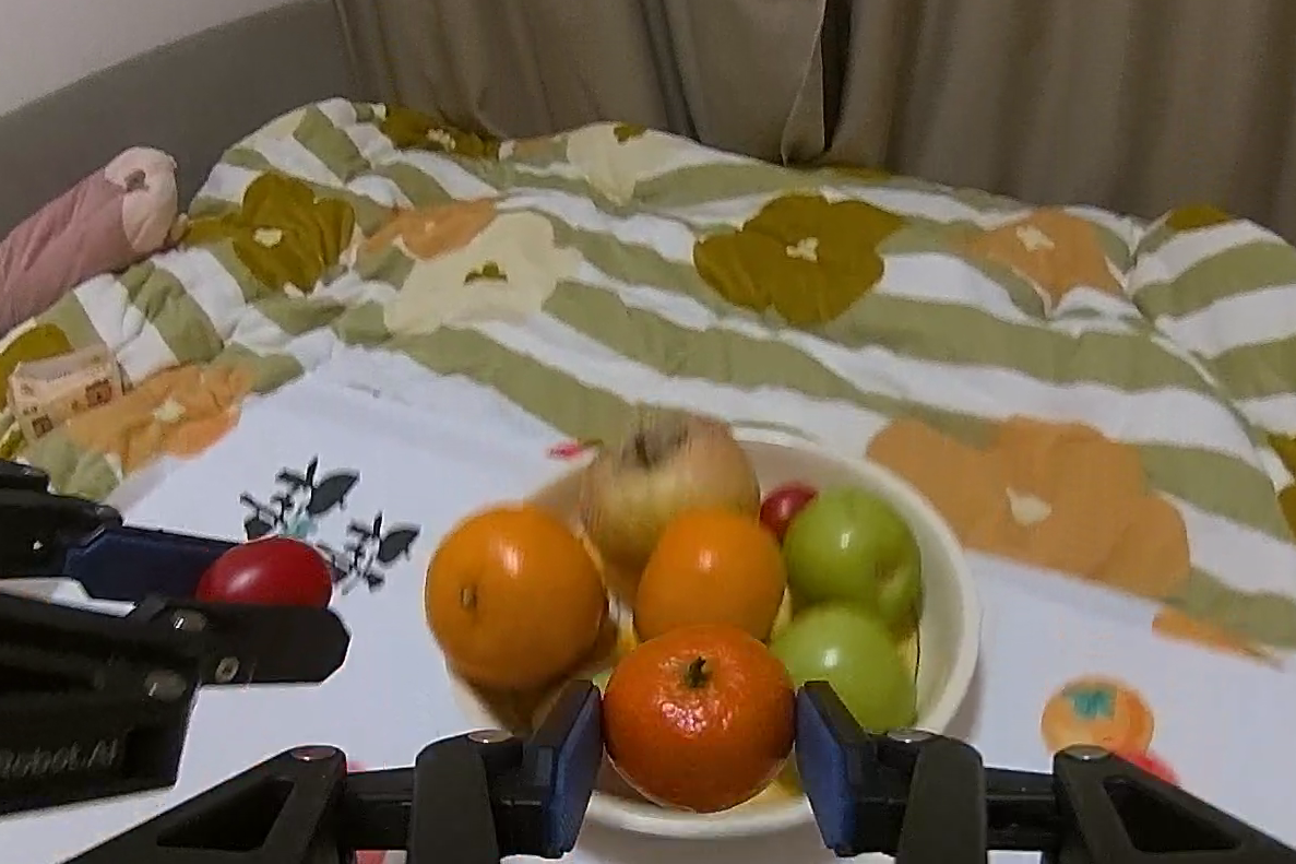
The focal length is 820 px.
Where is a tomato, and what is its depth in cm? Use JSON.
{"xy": [264, 571], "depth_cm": 16.8}
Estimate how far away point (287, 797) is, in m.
0.083
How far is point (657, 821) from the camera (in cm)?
23.0
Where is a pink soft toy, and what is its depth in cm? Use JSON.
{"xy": [119, 216], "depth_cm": 91.2}
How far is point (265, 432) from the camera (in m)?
0.466
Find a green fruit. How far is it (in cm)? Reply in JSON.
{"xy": [841, 646], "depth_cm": 25.1}
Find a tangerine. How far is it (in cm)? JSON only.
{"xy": [513, 587], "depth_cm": 25.2}
